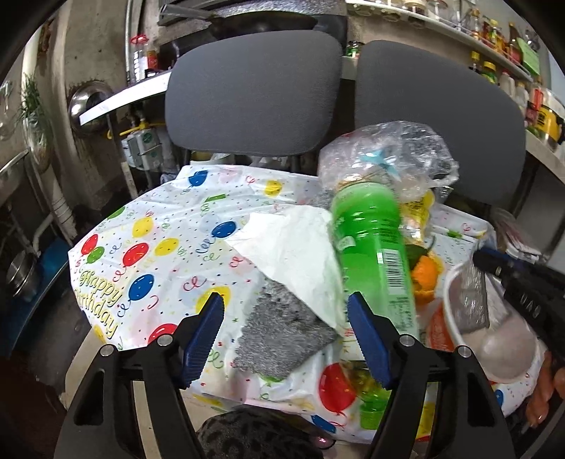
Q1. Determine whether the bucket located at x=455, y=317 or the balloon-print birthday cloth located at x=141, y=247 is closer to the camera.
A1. The bucket.

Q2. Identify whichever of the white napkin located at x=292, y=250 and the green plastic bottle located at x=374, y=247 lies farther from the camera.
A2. The white napkin.

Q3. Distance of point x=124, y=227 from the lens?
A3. ~32.0 centimeters.

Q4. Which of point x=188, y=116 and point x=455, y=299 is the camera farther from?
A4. Point x=188, y=116.

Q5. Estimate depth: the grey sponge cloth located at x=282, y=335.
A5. ~18.4 centimeters.

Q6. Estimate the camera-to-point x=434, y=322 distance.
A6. ~16.3 centimeters.

